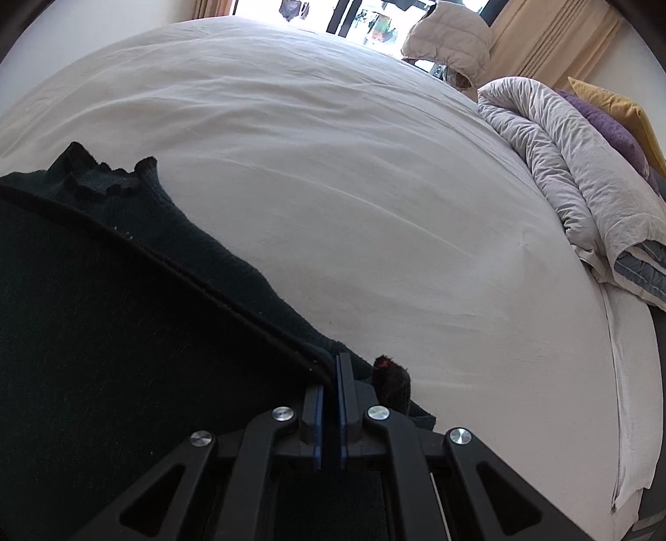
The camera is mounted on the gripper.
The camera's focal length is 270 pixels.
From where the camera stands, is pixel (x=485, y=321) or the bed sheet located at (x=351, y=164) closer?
Pixel (x=485, y=321).

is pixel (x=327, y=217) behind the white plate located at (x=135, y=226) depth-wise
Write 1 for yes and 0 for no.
Can't see any white plate.

